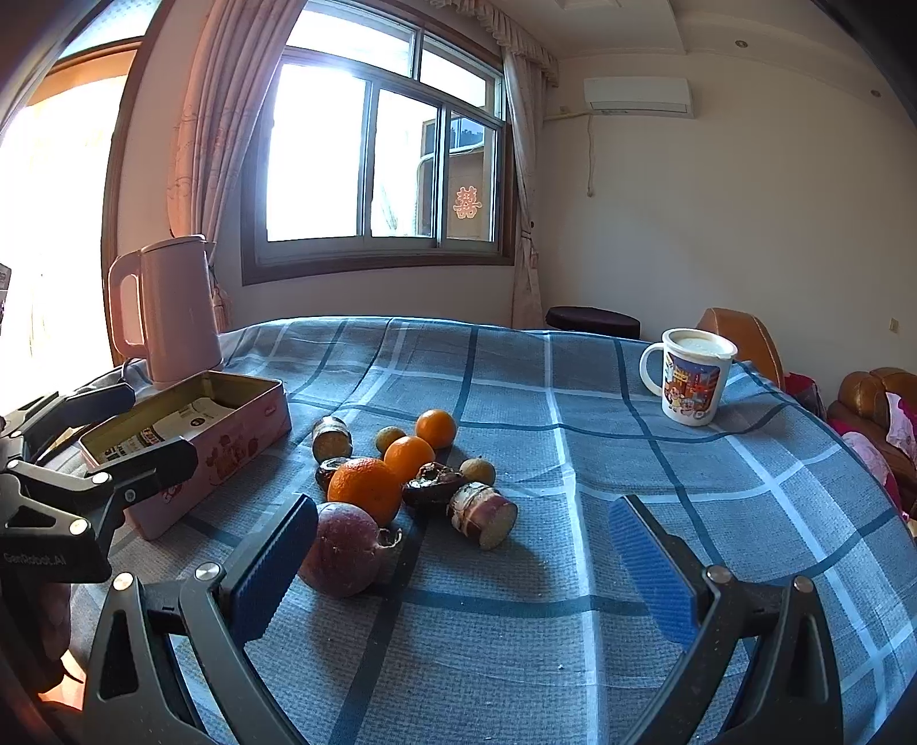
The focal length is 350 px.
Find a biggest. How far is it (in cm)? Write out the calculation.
Position in the image: (365, 487)
Edge pixels: (335, 470), (401, 504)
Span in pixels = √((401 − 335)² + (504 − 470)²) = 74 px
Actual span ≈ 4.5 cm
Depth = focal length × actual span ÷ span in pixels = 350 × 4.5 ÷ 74 = 21.3 cm
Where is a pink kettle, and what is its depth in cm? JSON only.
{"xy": [167, 310], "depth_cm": 37.7}
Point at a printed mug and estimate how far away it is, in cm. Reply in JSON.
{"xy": [694, 376], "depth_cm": 33.0}
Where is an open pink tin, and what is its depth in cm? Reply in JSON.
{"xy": [229, 451], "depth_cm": 24.4}
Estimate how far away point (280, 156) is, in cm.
103.8
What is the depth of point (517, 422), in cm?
35.6
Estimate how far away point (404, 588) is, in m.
0.169
